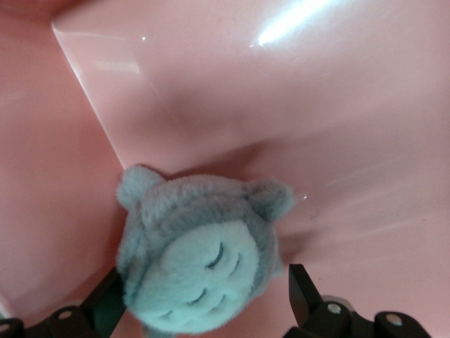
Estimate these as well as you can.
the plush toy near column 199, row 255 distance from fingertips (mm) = 46
